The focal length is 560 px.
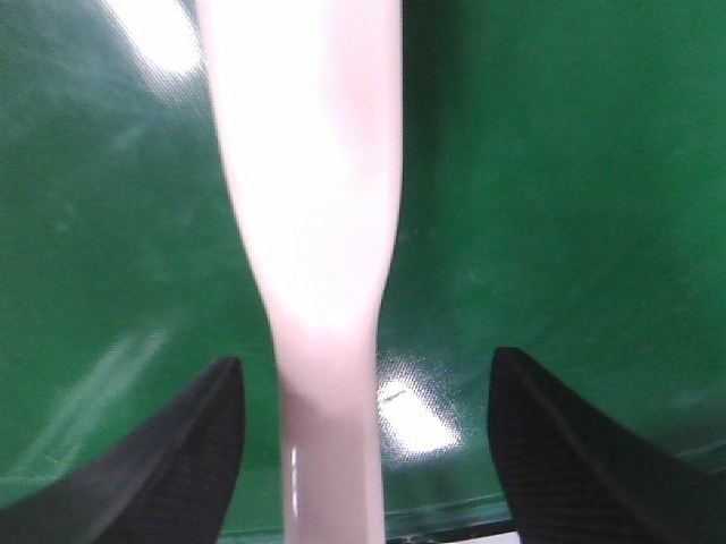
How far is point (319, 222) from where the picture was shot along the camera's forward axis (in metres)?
0.12

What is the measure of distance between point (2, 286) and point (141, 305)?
4.5cm

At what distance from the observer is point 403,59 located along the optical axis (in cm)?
16.7

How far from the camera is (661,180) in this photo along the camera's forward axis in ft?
0.60

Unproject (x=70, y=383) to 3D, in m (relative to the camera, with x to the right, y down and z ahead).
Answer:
(-0.105, 0.047, 0.202)

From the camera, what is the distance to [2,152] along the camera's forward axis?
17.5 cm

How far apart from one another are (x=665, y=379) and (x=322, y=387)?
0.15 metres

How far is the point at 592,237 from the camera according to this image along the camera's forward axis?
0.618 ft

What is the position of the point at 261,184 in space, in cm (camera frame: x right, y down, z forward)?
(-2.2, -1.5, 11.9)

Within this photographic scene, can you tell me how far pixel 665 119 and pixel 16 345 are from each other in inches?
8.99

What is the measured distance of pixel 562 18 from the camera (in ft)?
0.54

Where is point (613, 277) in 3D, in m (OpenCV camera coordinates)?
(0.085, 0.008, 0.193)

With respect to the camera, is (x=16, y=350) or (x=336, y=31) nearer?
(x=336, y=31)

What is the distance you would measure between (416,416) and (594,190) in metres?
0.10

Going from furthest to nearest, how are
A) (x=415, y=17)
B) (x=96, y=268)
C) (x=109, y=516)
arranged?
(x=96, y=268)
(x=415, y=17)
(x=109, y=516)

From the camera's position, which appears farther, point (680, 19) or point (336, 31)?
point (680, 19)

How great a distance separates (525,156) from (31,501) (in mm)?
156

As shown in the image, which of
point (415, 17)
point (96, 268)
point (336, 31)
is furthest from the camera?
point (96, 268)

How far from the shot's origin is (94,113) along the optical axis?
171 mm

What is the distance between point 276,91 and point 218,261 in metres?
0.09

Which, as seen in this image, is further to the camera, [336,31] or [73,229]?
[73,229]

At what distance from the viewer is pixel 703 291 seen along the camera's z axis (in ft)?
0.64

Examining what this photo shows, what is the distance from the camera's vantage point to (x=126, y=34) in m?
0.16
